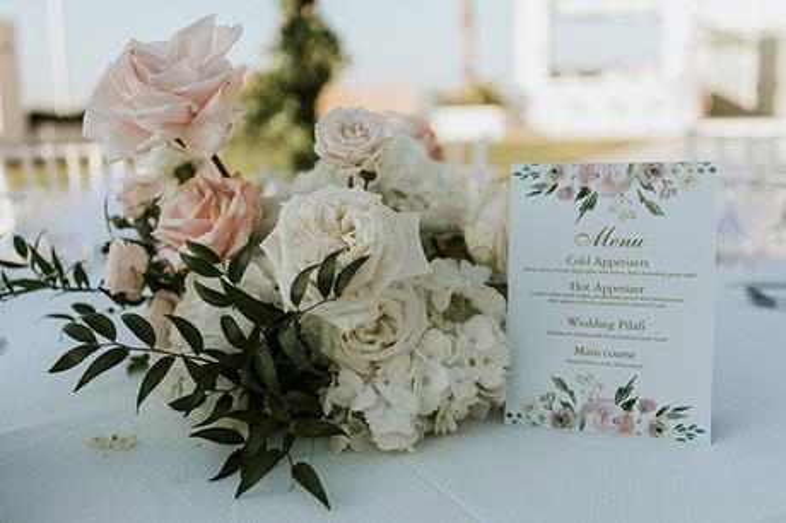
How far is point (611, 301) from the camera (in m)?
0.631
